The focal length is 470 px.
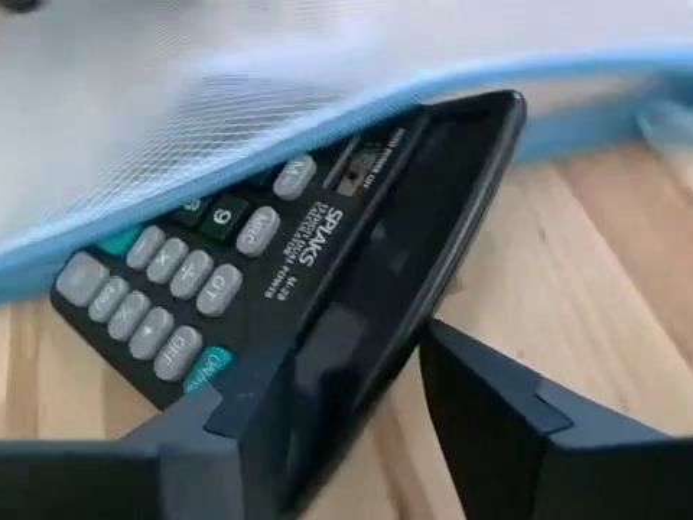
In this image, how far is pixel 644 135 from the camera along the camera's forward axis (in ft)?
0.520

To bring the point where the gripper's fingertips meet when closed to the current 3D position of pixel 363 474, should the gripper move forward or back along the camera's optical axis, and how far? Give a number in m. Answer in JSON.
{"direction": "forward", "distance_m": 0.026}

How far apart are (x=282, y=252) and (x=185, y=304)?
0.110 ft

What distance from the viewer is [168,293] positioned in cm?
13.9

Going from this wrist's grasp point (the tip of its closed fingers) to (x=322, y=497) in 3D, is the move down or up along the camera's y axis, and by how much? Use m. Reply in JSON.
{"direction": "down", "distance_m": 0.050}

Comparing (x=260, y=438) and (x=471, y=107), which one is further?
(x=471, y=107)

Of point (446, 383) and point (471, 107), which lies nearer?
point (446, 383)

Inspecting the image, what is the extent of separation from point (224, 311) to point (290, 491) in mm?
51

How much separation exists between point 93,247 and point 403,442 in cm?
12.5

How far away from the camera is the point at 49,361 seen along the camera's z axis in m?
0.178

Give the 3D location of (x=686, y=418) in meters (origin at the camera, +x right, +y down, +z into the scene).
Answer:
(0.087, 0.041, 0.124)

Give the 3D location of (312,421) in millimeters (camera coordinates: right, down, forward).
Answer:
(-8, 35, 101)

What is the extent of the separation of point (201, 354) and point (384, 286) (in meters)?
0.054

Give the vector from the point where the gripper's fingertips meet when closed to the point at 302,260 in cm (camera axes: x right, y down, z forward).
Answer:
(-1.6, -1.9, 1.6)

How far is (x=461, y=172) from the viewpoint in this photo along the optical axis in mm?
117

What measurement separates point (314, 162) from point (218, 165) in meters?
0.032

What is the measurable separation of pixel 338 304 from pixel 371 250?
1.6 centimetres

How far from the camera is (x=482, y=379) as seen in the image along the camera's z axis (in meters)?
0.077

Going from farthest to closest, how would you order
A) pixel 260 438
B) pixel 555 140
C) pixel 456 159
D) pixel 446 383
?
pixel 555 140 > pixel 456 159 > pixel 446 383 > pixel 260 438

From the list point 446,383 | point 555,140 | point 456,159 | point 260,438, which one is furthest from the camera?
point 555,140

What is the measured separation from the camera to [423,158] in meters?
0.127

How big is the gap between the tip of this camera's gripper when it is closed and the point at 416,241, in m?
0.027

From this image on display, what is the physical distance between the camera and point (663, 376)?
0.129m

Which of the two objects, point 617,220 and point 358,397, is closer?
point 358,397

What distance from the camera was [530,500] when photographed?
2.52 inches

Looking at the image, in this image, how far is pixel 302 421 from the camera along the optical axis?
4.01 inches

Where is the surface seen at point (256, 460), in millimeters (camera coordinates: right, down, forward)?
(-12, 27, 62)
